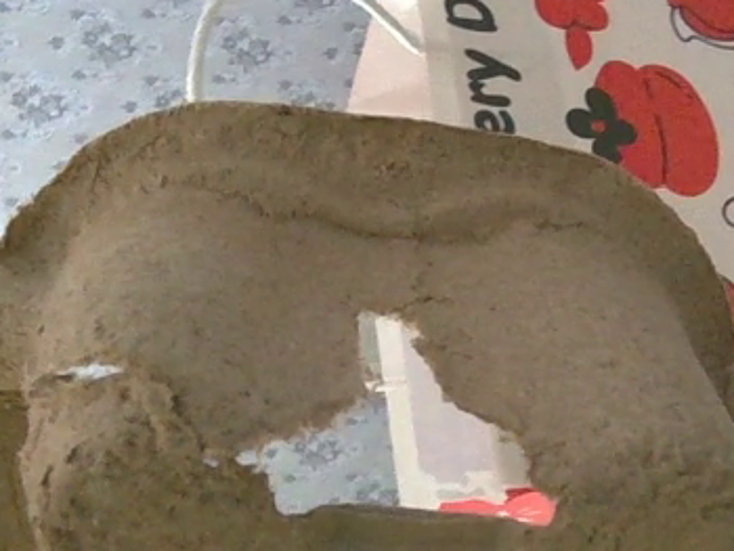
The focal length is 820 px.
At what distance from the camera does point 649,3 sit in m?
0.31

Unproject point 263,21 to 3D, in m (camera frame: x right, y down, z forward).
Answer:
(-0.102, -0.249, 0.815)

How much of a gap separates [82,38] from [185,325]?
0.79 metres

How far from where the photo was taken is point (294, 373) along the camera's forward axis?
0.07 m

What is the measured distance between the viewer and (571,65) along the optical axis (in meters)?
0.29

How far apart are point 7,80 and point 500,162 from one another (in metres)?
0.79

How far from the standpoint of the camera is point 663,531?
0.211 ft

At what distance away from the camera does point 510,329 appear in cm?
7.4

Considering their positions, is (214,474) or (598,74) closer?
(214,474)

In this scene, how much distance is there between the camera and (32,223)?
90mm

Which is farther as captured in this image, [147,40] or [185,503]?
[147,40]

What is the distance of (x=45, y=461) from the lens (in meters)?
0.07

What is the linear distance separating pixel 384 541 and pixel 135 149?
46 mm

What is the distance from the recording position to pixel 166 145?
0.271 feet

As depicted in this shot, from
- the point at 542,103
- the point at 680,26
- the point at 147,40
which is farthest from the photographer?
the point at 147,40

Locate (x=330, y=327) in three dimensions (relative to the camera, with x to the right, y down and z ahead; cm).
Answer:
(-0.3, 0.5, 7.5)

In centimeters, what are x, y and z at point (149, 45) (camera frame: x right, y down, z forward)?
(-20.7, -22.0, 79.5)

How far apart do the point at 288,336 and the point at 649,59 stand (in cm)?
26.5

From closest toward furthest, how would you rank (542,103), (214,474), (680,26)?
1. (214,474)
2. (542,103)
3. (680,26)

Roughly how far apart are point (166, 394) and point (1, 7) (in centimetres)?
81.0

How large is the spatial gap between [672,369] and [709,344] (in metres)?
0.01

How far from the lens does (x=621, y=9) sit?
0.31 m

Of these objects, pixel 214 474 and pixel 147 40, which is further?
pixel 147 40
